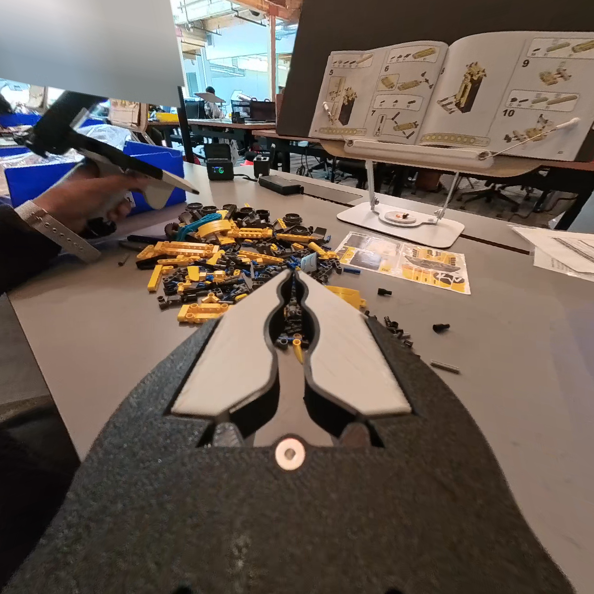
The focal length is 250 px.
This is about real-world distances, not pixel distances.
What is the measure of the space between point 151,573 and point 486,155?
0.465 m

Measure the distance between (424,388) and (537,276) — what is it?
43.2 centimetres

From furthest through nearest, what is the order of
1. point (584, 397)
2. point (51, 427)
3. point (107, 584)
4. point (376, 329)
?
1. point (51, 427)
2. point (584, 397)
3. point (376, 329)
4. point (107, 584)

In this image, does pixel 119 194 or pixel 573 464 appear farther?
pixel 119 194

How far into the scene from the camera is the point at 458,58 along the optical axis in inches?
13.04

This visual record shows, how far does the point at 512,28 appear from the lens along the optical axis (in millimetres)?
304

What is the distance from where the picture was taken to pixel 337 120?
0.424 m

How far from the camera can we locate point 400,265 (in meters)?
0.372

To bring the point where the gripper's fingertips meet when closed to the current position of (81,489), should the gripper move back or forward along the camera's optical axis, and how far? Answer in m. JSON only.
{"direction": "back", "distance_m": 0.102}

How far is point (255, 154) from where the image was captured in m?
2.934

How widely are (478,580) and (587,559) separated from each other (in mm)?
179

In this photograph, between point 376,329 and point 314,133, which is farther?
point 314,133

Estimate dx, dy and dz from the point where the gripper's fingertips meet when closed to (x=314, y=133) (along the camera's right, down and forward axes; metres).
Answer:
(0.031, -0.280, 0.295)

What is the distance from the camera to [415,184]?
3833mm

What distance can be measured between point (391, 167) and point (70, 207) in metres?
2.437

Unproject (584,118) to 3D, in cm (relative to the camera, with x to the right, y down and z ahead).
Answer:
(33.8, -20.9, 29.3)

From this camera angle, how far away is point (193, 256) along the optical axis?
0.355 meters

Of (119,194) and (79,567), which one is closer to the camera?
(79,567)

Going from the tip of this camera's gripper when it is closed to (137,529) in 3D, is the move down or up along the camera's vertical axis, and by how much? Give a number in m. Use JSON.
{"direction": "down", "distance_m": 0.054}

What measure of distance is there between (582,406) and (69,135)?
596 millimetres

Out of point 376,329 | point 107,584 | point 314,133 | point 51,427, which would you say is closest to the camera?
point 107,584

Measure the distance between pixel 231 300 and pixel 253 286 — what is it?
33mm

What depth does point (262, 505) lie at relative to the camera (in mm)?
45

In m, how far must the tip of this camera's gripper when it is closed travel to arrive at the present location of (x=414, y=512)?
0.122

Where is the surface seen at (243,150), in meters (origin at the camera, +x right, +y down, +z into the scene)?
(-0.821, -2.242, 3.813)

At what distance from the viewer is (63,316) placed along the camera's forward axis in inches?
10.13

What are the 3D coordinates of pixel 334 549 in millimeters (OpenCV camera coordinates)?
(6, 41, 40)
